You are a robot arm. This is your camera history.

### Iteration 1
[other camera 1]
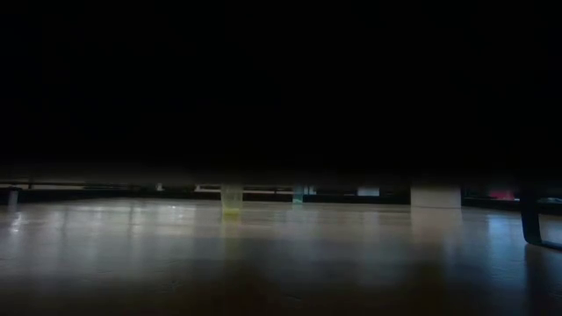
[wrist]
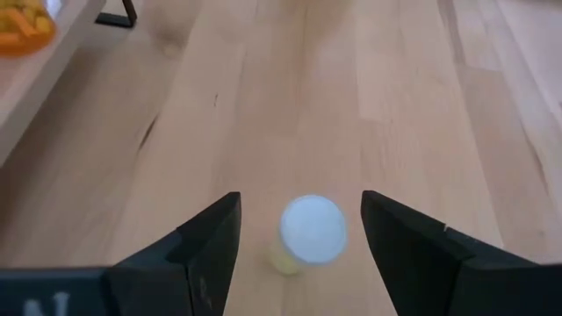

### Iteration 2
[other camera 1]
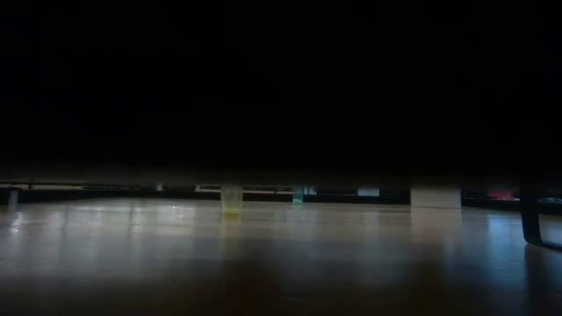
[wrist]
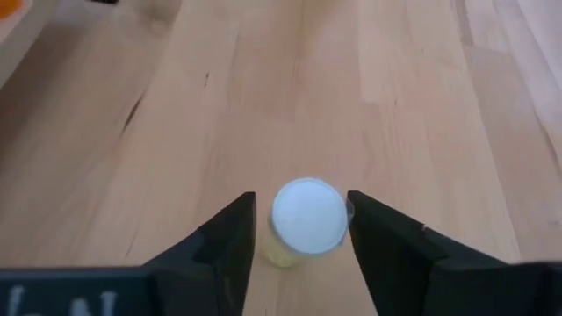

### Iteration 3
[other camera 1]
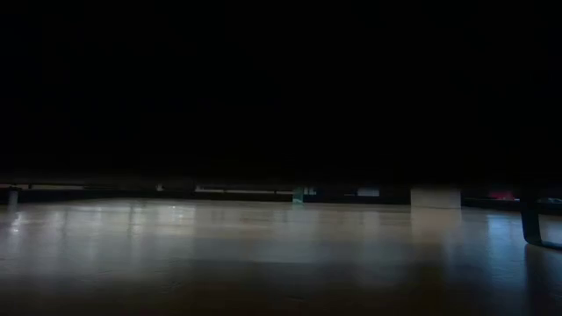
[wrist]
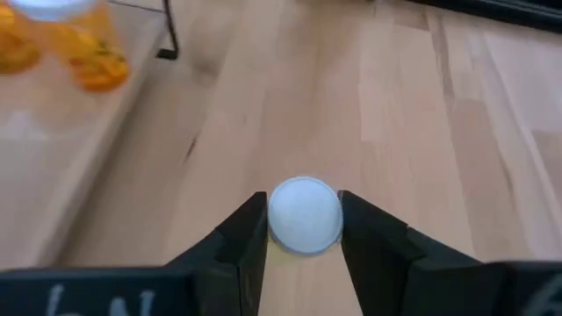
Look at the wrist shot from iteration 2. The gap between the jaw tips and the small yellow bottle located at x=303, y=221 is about 2.0 centimetres.
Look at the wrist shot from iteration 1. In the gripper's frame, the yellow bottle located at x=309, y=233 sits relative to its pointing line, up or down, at 0.8 centimetres down.
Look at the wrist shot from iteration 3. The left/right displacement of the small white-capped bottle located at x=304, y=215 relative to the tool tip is 0.3 centimetres to the left.
